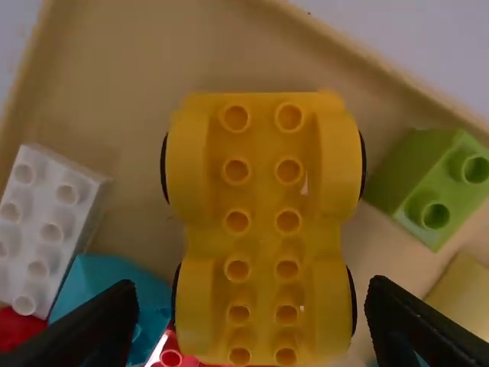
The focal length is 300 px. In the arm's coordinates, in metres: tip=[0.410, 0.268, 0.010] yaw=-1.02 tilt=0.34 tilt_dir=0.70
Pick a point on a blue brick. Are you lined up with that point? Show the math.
Blue brick: at (98, 277)
Going straight down, the gripper lands at: (252, 294)
Gap right in the picture ≈ -0.058 m
Gap up in the picture ≈ -0.001 m
Picture right, in the arm's axes = (cos(yaw), sin(yaw)) = (cos(-1.02), sin(-1.02)) = (0.523, -0.852)
Picture up, in the arm's axes = (-sin(yaw), cos(yaw)) = (0.852, 0.523)
Move = gap right * picture right + gap up * picture up = -0.058 * (0.523, -0.852) + (-0.001) * (0.852, 0.523) = (-0.031, 0.049) m
Target = tip + move = (0.410, 0.268) + (-0.031, 0.049) = (0.379, 0.317) m
Distance to move = sqrt((-0.031)^2 + 0.049^2) = 0.058 m
Lined up (within 0.02 m)? 0.058 >= 0.02, so no
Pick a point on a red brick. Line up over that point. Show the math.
Red brick: at (173, 355)
Going straight down, the gripper lands at: (252, 294)
Gap right in the picture ≈ -0.035 m
Gap up in the picture ≈ -0.040 m
Picture right, in the arm's axes = (cos(yaw), sin(yaw)) = (cos(-1.02), sin(-1.02)) = (0.523, -0.852)
Picture up, in the arm's axes = (-sin(yaw), cos(yaw)) = (0.852, 0.523)
Move = gap right * picture right + gap up * picture up = -0.035 * (0.523, -0.852) + (-0.040) * (0.852, 0.523) = (-0.052, 0.009) m
Target = tip + move = (0.410, 0.268) + (-0.052, 0.009) = (0.358, 0.277) m
Distance to move = sqrt((-0.052)^2 + 0.009^2) = 0.053 m
Lined up already (within 0.02 m)? 0.053 >= 0.02, so no
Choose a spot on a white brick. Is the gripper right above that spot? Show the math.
White brick: at (46, 228)
Going straight down, the gripper lands at: (252, 294)
Gap right in the picture ≈ -0.079 m
Gap up in the picture ≈ 0.017 m
Picture right, in the arm's axes = (cos(yaw), sin(yaw)) = (cos(-1.02), sin(-1.02)) = (0.523, -0.852)
Picture up, in the arm's axes = (-sin(yaw), cos(yaw)) = (0.852, 0.523)
Move = gap right * picture right + gap up * picture up = -0.079 * (0.523, -0.852) + 0.017 * (0.852, 0.523) = (-0.027, 0.076) m
Target = tip + move = (0.410, 0.268) + (-0.027, 0.076) = (0.383, 0.344) m
Distance to move = sqrt((-0.027)^2 + 0.076^2) = 0.081 m
Lined up (within 0.02 m)? 0.081 >= 0.02, so no
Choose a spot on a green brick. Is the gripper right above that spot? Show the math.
Green brick: at (432, 187)
Going straight down, the gripper lands at: (252, 294)
Gap right in the picture ≈ 0.056 m
Gap up in the picture ≈ 0.034 m
Picture right, in the arm's axes = (cos(yaw), sin(yaw)) = (cos(-1.02), sin(-1.02)) = (0.523, -0.852)
Picture up, in the arm's axes = (-sin(yaw), cos(yaw)) = (0.852, 0.523)
Move = gap right * picture right + gap up * picture up = 0.056 * (0.523, -0.852) + 0.034 * (0.852, 0.523) = (0.058, -0.030) m
Target = tip + move = (0.410, 0.268) + (0.058, -0.030) = (0.468, 0.238) m
Distance to move = sqrt(0.058^2 + (-0.030)^2) = 0.065 m
Lined up (within 0.02 m)? 0.065 >= 0.02, so no
